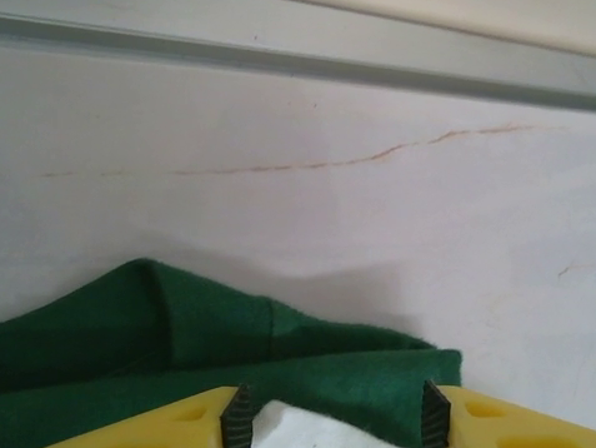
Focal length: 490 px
Depth estimate for the surface at column 56, row 0, please. Answer in cm.
13.7 cm

Give an estimate of the distance between the surface at column 437, row 374 and the surface at column 540, row 262. Answer in cm.
8.1 cm

Can you tell if the surface at column 475, row 180 is more than 14 cm away from the camera?
yes

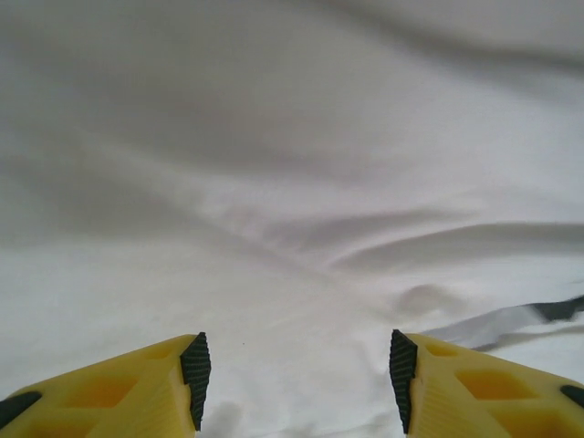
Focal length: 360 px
Depth estimate for the surface at column 125, row 246, please. Answer in cm.
12.9 cm

Give an estimate of the distance between the surface at column 125, row 246 and the surface at column 163, row 235. Answer in cm.
1.4 cm

Can you tell if the surface at column 118, row 300 is more than 20 cm away from the camera?
no

